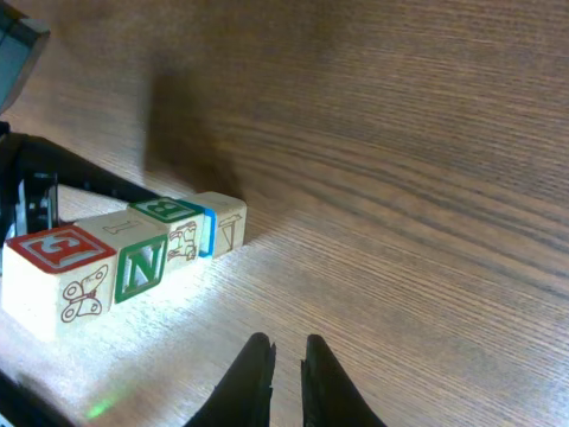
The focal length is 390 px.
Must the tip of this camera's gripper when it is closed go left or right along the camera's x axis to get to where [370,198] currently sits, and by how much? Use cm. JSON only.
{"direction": "right", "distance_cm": 4.4}

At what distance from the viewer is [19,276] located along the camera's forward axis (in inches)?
5.36

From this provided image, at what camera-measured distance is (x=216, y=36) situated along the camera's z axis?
0.22 metres

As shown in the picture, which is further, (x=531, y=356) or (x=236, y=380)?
(x=531, y=356)

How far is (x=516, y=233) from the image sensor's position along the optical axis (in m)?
0.17

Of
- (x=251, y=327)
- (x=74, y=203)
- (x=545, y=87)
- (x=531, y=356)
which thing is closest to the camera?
(x=545, y=87)

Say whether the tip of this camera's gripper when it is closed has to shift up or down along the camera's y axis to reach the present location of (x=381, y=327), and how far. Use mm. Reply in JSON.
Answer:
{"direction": "down", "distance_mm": 28}

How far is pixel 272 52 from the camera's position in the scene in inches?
8.24

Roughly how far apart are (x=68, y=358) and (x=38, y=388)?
0.08 meters

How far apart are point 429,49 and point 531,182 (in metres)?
0.07

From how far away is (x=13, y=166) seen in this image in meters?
0.18

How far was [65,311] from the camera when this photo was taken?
13.6cm

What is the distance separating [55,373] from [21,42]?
1.125ft

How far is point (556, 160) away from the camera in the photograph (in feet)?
0.52

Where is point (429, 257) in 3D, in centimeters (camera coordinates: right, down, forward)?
(7.2, 2.2, 19.0)

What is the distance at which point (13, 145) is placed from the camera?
0.653 feet

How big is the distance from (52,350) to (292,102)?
13.75 inches

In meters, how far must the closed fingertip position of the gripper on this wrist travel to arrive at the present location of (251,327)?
0.16

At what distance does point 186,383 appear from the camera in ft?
0.96

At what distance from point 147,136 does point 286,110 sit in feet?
0.36

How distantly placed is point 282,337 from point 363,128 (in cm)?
13.6

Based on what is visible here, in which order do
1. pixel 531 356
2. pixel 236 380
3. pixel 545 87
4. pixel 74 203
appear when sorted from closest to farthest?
pixel 236 380 < pixel 545 87 < pixel 531 356 < pixel 74 203

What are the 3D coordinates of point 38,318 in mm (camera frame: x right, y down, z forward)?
(-87, 37, 136)

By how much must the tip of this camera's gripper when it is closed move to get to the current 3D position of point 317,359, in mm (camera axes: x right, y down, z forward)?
(7, -5, -18)

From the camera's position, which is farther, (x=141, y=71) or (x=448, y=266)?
(x=141, y=71)

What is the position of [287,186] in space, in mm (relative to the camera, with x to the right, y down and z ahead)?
(2, -15, 220)

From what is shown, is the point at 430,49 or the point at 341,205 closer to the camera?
the point at 430,49
